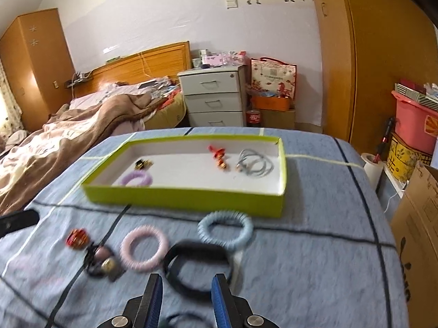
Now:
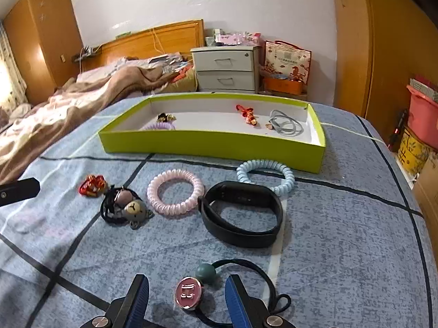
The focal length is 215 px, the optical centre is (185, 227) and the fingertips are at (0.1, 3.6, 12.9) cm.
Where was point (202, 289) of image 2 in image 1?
out of view
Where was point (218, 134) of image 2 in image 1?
[183, 192]
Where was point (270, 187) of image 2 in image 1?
[227, 242]
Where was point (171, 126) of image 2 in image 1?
[146, 174]
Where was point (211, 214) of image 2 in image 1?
[168, 274]
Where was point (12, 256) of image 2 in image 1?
[14, 299]
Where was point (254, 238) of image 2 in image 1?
[205, 293]
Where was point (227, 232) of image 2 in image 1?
[182, 288]
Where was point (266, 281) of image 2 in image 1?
out of view
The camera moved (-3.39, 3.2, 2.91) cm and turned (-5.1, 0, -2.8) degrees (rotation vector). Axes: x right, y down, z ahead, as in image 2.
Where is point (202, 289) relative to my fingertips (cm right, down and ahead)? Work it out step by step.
In image 1: out of view, so can't triangulate
Depth ≈ 12.1 cm
Right of the camera = (x − centre x) × depth / focal length = (202 − 185) × 12.1 / 215 = 1.0 cm
Down from the camera = (y − centre y) × depth / focal length = (289 − 227) × 12.1 / 215 = 3.5 cm
Offset = (right, down, depth) − fingertips = (1.0, 3.5, 12.1) − (0.1, 3.6, 12.9) = (0.9, -0.1, -0.8) cm
Between the fingers? yes
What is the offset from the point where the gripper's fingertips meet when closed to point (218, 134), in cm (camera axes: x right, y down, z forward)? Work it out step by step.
In image 1: (183, 192)
Lens distortion: too large to triangulate
Depth ≈ 19.8 cm
Right of the camera ≈ 3.3 cm
Down from the camera ≈ -9.2 cm
Offset = (right, down, depth) − fingertips = (3.3, -9.2, 19.8) − (0.1, 3.6, 12.9) = (3.2, -12.8, 6.9) cm
Between the fingers? no
